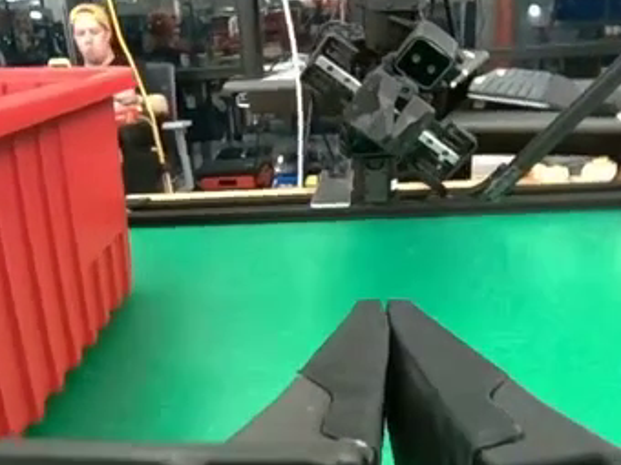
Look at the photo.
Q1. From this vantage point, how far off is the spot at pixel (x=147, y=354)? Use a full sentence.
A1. The scene depth at the spot at pixel (x=147, y=354) is 476 mm.

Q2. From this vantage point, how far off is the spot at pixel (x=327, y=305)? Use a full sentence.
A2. The scene depth at the spot at pixel (x=327, y=305) is 542 mm.

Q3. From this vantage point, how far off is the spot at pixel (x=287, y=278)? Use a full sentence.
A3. The scene depth at the spot at pixel (x=287, y=278) is 604 mm.

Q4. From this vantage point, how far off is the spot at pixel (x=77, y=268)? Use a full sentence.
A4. The scene depth at the spot at pixel (x=77, y=268) is 452 mm.

